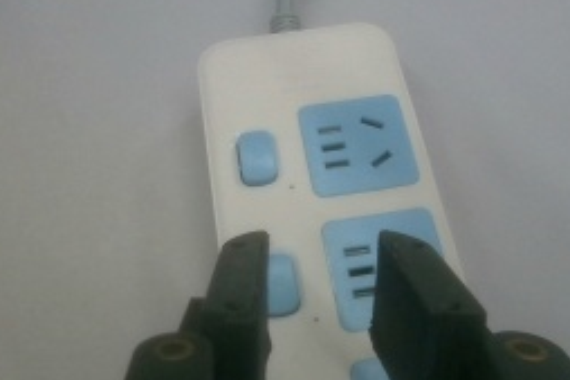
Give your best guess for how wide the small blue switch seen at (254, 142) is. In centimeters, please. 1.1 cm
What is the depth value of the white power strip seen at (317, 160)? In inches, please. 6.2 in
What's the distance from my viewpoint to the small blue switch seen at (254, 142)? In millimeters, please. 158 mm
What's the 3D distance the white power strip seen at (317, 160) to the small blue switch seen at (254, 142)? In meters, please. 0.021 m
